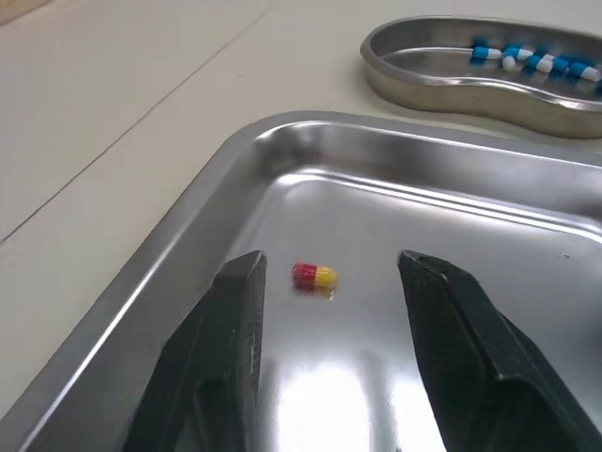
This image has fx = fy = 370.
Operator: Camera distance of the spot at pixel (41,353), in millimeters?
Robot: 130 millimeters
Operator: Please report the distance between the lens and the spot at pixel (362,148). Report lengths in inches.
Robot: 7.3 inches
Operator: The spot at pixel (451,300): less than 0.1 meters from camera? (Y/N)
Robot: Y
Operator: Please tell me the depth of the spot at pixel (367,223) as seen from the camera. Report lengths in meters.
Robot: 0.173 meters
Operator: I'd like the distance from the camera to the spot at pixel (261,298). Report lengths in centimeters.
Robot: 8.8 centimeters
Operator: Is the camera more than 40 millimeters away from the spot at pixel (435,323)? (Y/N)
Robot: Y
